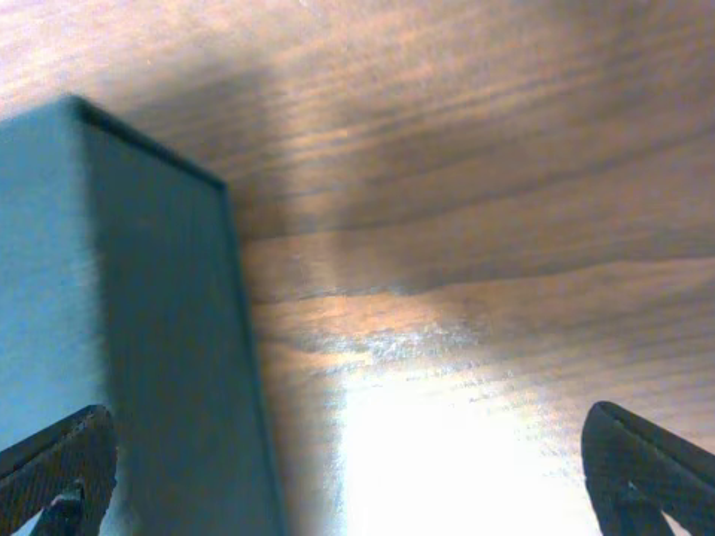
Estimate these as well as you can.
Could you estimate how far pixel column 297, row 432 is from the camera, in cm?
around 18.0 cm
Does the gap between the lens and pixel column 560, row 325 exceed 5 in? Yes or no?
yes
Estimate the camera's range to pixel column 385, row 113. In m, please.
around 0.185 m
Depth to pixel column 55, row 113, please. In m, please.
around 0.117 m
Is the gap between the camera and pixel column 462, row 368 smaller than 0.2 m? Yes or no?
yes
